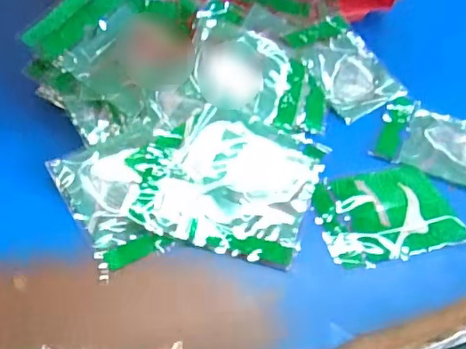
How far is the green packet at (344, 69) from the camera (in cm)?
62.8
